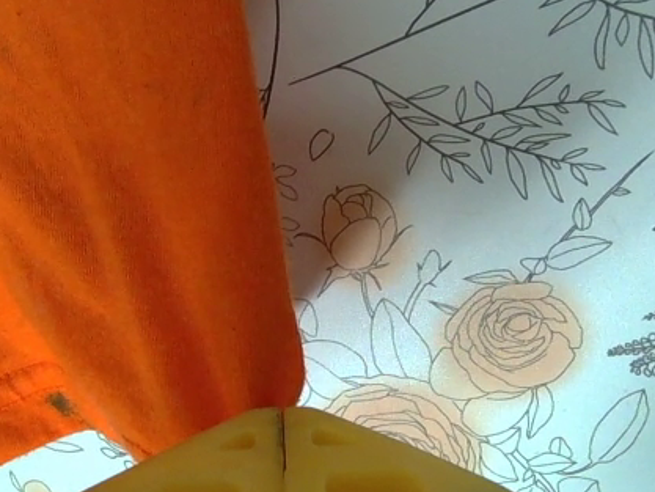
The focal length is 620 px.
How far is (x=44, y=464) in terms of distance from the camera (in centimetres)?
17.3

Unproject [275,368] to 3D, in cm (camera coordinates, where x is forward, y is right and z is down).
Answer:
(12.3, -1.1, 2.4)

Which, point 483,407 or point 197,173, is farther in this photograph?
point 483,407

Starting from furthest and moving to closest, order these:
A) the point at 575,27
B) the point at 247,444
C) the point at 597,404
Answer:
the point at 597,404, the point at 575,27, the point at 247,444

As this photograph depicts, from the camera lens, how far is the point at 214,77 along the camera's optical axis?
0.370 feet

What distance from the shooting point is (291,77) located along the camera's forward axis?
0.120 m

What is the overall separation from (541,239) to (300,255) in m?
0.049

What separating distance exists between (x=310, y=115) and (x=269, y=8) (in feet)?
0.073

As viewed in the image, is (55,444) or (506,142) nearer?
(506,142)

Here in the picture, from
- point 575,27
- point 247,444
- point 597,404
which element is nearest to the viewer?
point 247,444

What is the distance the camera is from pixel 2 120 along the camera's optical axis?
0.125 meters

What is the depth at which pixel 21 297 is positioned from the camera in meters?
0.140

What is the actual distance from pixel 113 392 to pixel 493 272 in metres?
0.088

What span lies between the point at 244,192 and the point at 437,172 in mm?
38

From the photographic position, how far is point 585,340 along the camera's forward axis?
132mm

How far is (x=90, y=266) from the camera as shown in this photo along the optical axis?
13.1 centimetres

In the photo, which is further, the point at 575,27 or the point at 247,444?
the point at 575,27

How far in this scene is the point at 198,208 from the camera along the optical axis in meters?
0.120

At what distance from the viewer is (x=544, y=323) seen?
13.2 centimetres

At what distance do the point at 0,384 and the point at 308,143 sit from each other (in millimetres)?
103

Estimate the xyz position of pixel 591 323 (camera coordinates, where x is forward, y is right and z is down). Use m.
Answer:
(0.130, 0.053, 0.015)

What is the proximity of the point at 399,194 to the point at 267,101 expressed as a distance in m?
0.033

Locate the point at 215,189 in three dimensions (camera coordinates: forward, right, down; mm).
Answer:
(119, -22, -11)
